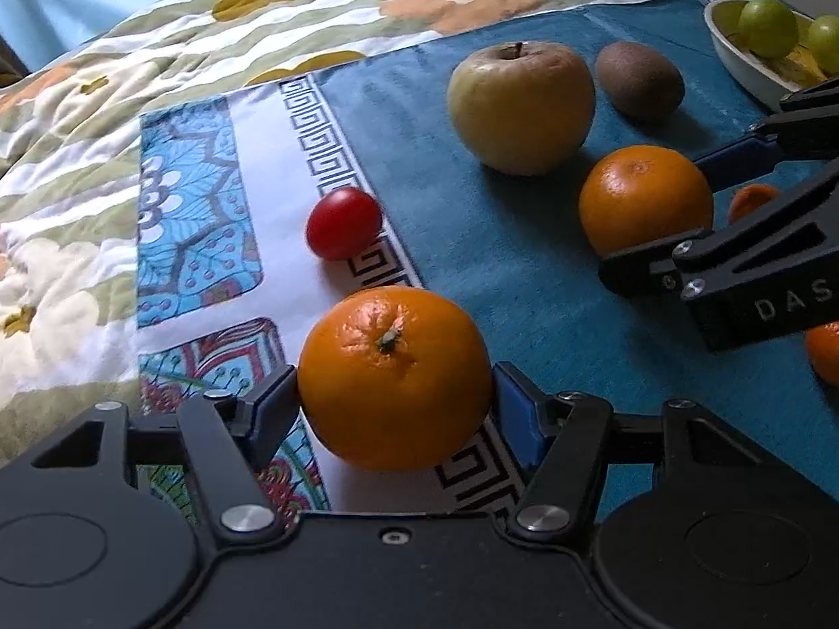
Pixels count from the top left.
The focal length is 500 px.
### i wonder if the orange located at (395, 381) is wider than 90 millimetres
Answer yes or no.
no

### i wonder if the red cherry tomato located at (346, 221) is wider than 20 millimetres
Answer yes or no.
yes

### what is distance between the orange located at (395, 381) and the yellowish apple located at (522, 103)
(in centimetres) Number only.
13.7

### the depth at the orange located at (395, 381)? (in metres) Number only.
0.127

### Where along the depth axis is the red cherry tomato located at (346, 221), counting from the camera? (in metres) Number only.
0.210

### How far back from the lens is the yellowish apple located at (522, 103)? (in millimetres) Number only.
204

